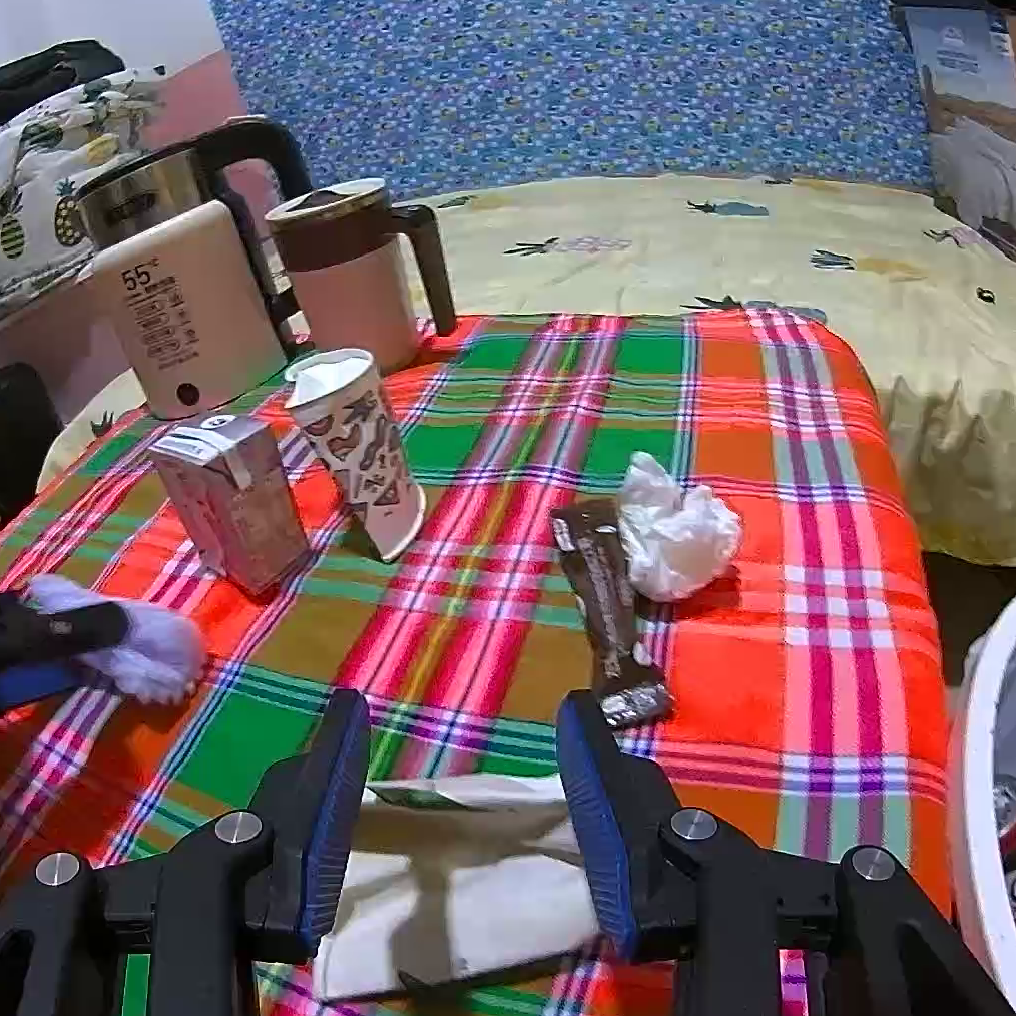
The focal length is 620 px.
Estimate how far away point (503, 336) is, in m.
0.422
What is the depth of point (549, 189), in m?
1.149
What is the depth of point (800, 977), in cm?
11.1
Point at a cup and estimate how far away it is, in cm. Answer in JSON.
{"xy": [341, 409], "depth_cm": 23.8}
